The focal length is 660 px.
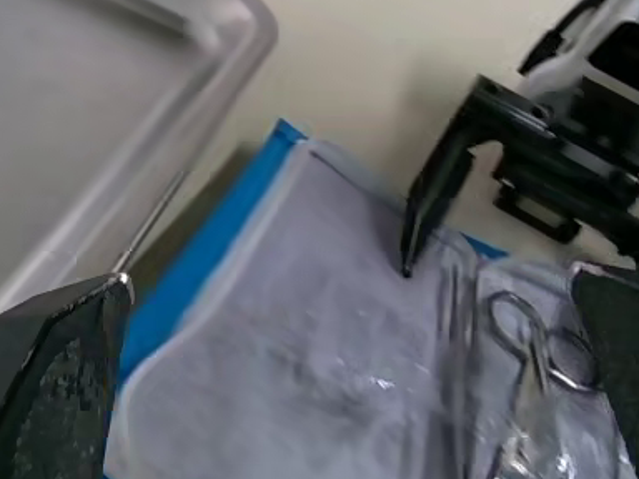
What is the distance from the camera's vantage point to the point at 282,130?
8.73 inches

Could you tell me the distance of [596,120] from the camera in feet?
0.783

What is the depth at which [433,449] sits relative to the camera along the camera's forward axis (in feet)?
0.516

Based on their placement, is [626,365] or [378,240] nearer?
[626,365]

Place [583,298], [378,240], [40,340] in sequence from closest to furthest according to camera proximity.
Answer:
[40,340], [583,298], [378,240]

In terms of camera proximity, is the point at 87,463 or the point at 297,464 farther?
the point at 297,464

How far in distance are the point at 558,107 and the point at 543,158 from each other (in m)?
0.020

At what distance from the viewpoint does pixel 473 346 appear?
0.184m

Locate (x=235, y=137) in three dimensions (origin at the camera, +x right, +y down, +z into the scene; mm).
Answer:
(-29, -35, 224)

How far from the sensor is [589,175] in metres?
0.241

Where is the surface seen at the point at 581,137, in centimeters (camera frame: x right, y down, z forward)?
(9.5, -3.7, 24.1)

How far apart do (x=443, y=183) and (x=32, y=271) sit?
12.8 cm

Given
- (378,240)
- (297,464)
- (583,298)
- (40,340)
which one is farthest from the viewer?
(378,240)

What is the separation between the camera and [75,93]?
22.1cm

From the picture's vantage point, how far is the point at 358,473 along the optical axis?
5.82 inches

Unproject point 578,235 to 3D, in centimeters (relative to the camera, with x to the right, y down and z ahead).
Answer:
(10.0, -0.2, 25.8)

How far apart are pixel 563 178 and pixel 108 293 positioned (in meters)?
0.199

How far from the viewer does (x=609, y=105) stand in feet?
0.759

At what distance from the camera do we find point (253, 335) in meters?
0.158

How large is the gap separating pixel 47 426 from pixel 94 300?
2.1 centimetres

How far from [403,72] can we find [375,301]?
0.148 meters

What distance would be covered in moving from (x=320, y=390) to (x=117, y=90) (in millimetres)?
133

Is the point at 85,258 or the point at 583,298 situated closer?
the point at 583,298
